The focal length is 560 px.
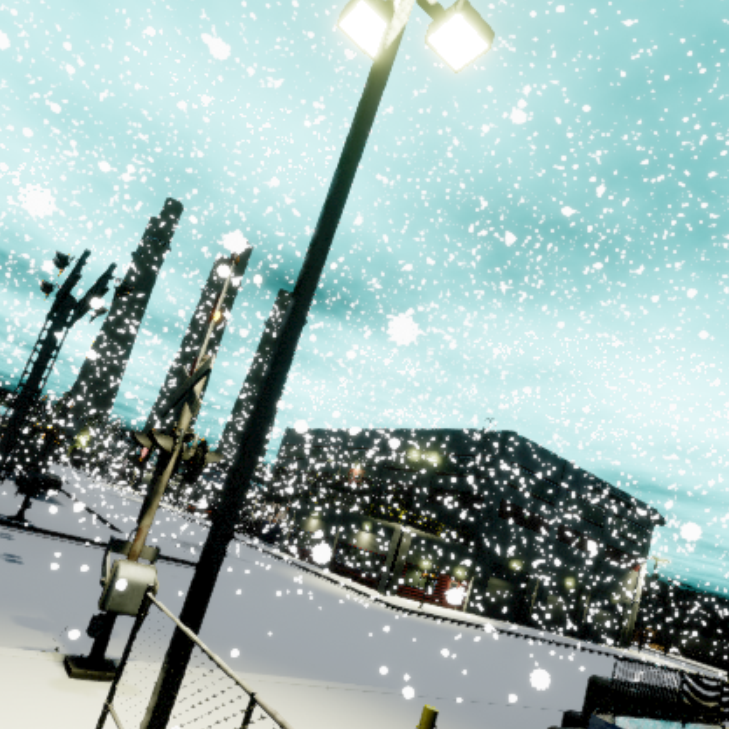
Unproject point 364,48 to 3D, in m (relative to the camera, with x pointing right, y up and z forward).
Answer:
(0.04, 4.41, 8.70)

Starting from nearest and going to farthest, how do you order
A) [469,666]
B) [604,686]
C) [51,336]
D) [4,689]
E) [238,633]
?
1. [4,689]
2. [604,686]
3. [238,633]
4. [469,666]
5. [51,336]

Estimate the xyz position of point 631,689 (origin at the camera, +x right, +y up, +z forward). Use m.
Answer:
(4.98, -6.05, 9.38)

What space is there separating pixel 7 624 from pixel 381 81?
435 inches

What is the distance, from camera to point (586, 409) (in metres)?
12.2

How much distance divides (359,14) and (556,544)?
47.6 m

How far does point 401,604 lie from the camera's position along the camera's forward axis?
32783 millimetres

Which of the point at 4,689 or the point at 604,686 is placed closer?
the point at 4,689

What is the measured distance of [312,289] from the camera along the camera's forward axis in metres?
6.37

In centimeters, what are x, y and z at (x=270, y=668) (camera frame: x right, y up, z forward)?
(-211, -691, 1192)

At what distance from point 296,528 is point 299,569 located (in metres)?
10.6

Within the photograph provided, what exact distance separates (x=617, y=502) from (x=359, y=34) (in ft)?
172

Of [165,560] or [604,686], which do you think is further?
[165,560]

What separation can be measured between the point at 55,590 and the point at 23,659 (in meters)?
6.55

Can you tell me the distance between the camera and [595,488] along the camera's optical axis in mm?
50141

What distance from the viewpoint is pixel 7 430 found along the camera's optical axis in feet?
73.2

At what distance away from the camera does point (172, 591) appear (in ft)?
58.3

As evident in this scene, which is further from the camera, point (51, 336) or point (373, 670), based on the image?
point (51, 336)

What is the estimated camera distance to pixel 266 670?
11.7m

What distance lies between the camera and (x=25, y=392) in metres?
22.8

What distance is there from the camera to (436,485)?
4934 cm

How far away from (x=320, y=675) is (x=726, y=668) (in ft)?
282

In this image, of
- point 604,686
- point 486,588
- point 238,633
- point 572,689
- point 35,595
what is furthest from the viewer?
point 486,588
